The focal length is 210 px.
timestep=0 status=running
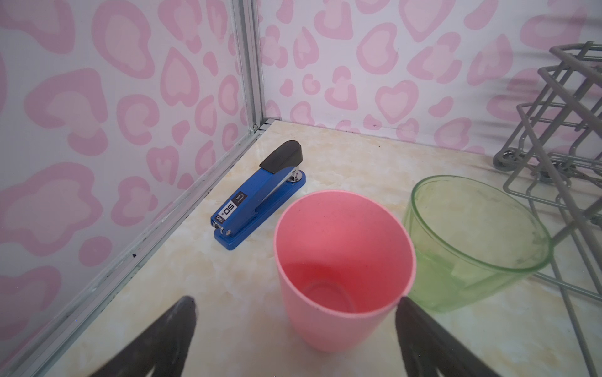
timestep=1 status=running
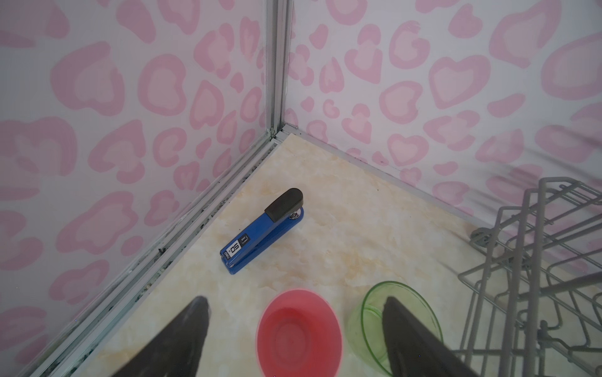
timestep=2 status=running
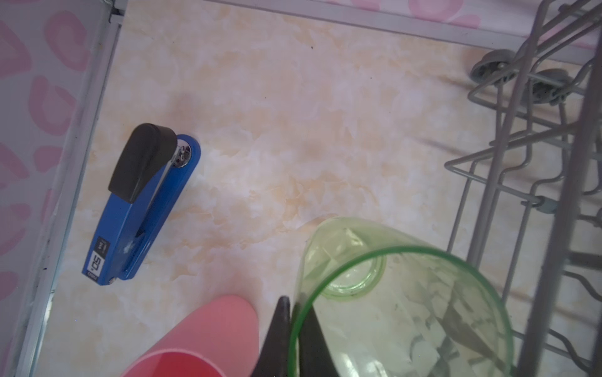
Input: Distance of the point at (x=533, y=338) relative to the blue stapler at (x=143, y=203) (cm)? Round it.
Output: Looks like 26 cm.
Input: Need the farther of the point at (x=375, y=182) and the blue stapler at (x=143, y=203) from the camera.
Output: The point at (x=375, y=182) is the more distant one.
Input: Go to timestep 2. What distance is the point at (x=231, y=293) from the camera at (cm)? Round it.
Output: The point at (x=231, y=293) sits about 22 cm away.
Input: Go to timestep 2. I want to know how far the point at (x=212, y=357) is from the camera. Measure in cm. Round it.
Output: The camera is 12 cm from the point at (x=212, y=357).
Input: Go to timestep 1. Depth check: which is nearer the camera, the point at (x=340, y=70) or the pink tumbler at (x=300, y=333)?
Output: Should be the pink tumbler at (x=300, y=333).
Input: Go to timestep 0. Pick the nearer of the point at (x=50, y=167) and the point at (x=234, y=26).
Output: The point at (x=50, y=167) sits closer.
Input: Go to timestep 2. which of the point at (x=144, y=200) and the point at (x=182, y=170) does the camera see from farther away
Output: The farther one is the point at (x=182, y=170).
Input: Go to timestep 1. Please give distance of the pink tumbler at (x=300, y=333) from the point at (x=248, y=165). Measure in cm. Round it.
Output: That's roughly 30 cm.
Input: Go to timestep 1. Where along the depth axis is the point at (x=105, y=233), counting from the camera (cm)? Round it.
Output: 29 cm.
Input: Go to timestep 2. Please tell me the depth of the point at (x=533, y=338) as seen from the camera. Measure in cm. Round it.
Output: The point at (x=533, y=338) sits about 8 cm away.
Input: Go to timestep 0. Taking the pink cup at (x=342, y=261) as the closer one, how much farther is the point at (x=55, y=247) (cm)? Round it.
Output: Around 3 cm deeper.
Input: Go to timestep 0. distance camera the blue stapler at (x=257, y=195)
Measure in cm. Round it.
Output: I'd estimate 24 cm.
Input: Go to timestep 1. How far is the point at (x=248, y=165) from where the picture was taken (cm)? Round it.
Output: Estimated at 45 cm.
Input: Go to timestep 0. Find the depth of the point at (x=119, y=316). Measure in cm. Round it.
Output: I'd say 19 cm.
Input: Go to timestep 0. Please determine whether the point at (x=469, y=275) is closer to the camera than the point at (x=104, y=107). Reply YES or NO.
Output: YES.
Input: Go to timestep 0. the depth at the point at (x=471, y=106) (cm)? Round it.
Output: The depth is 36 cm.
